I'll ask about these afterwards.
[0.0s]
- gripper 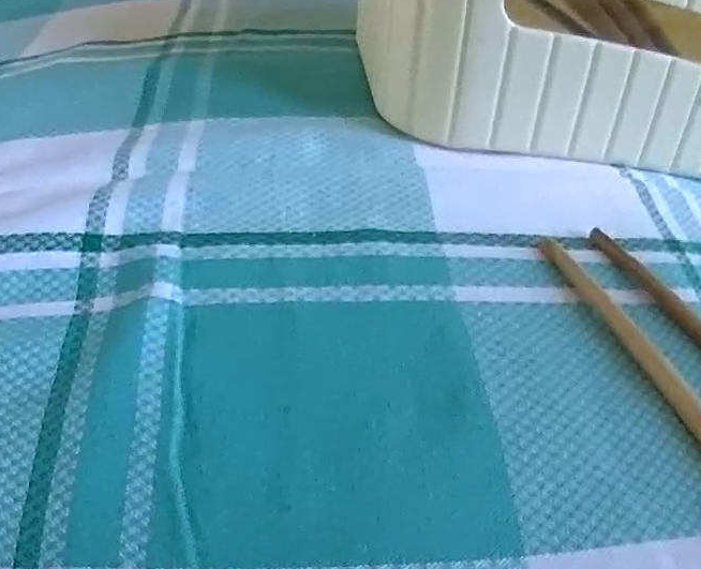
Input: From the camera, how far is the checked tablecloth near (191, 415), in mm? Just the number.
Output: 135
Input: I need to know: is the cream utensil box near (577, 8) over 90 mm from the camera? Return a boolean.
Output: true
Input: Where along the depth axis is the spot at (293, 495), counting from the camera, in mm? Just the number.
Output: 122
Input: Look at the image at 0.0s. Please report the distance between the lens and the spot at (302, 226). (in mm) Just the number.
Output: 187
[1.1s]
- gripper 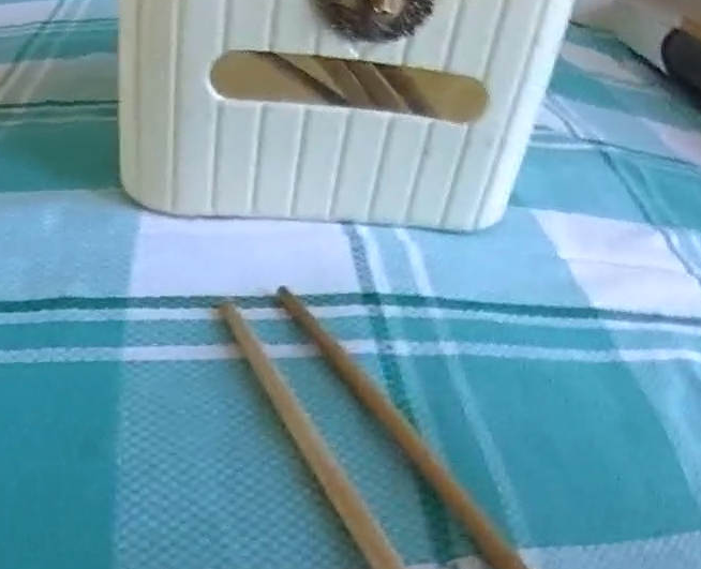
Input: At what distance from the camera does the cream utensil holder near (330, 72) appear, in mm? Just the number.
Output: 218
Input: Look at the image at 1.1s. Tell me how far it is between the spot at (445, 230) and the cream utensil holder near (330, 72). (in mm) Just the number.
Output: 83
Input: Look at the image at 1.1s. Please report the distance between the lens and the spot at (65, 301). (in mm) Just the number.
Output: 195
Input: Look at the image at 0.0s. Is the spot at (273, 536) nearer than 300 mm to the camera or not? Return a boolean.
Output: true
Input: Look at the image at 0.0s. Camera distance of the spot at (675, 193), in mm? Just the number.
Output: 221
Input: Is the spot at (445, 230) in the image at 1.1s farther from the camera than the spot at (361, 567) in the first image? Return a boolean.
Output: true
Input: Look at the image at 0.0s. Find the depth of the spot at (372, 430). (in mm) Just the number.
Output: 135
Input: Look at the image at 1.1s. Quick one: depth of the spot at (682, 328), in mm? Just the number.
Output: 252
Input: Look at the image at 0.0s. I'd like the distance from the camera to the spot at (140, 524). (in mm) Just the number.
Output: 114
